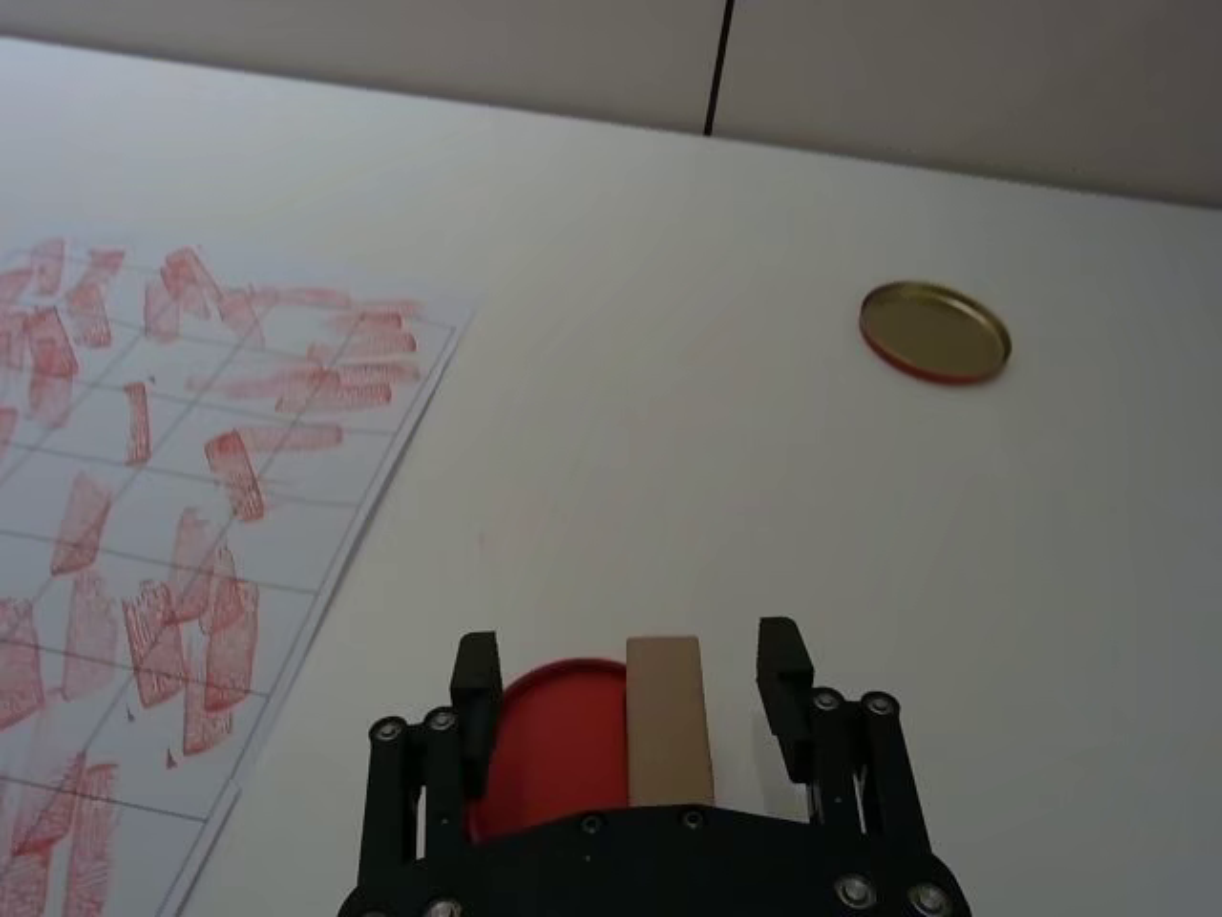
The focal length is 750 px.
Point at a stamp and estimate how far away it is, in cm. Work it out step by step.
Position in the image: (667, 717)
Endpoints: (626, 721), (706, 719)
Apparent size = √((706 − 626)² + (721 − 719)²) = 80 px
Real size ≈ 2.0 cm
Distance from the camera = focal length × real size / apparent size = 750 × 2.0 / 80 = 18.8 cm
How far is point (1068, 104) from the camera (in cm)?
42.4
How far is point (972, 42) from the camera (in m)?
0.406
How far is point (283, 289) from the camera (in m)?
0.322
